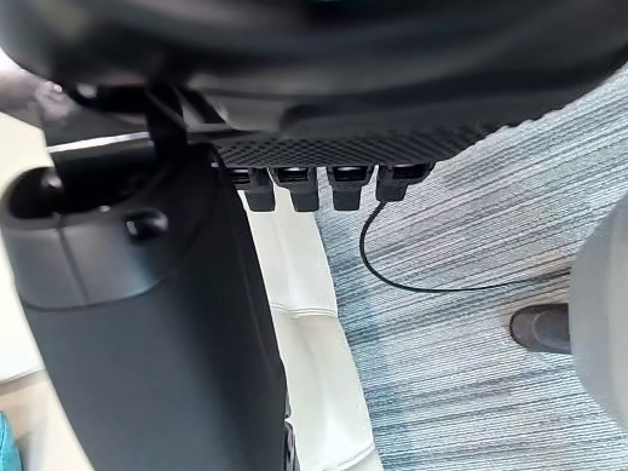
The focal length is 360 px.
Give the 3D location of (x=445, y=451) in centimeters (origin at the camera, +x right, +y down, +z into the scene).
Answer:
(20.7, 33.7, 54.8)

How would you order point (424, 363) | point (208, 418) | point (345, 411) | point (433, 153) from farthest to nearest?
point (424, 363), point (345, 411), point (433, 153), point (208, 418)

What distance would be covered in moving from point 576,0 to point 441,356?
0.609 meters

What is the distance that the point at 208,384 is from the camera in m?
0.056

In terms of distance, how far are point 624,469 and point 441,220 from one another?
42.0 centimetres

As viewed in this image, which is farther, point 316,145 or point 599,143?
point 599,143

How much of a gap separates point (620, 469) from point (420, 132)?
634 millimetres

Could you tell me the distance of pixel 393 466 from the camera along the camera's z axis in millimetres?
573

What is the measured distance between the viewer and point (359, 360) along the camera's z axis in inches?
25.18

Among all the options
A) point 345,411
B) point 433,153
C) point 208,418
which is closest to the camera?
point 208,418

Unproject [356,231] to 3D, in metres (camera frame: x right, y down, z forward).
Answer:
(0.083, -0.006, 0.704)

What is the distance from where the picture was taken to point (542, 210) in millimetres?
562

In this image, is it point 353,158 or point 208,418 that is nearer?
point 208,418

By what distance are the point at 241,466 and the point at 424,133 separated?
0.225ft

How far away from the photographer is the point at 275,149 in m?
0.073

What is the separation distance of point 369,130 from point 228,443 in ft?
0.190

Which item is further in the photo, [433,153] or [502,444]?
[502,444]

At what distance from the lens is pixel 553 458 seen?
1.602 ft

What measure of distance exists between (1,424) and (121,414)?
460mm

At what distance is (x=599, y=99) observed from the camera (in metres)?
0.561

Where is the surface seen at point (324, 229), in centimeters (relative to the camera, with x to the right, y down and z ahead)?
(2.3, -1.2, 73.9)

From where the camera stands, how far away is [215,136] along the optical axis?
0.063 metres

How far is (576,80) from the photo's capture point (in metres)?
0.052
